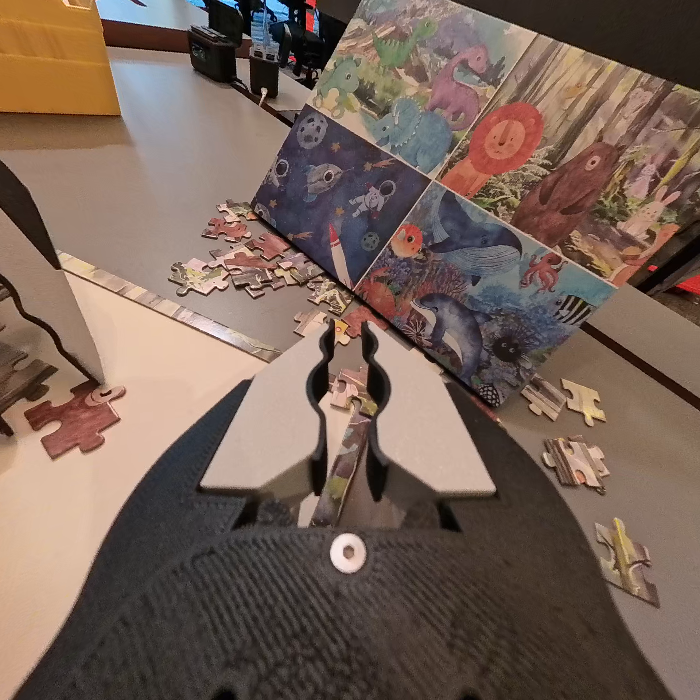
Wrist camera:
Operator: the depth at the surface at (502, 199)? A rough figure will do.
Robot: 9 inches
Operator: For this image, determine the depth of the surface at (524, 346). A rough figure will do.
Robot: 8 inches
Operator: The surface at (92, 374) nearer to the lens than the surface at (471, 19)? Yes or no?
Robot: yes
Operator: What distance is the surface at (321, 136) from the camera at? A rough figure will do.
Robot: 11 inches
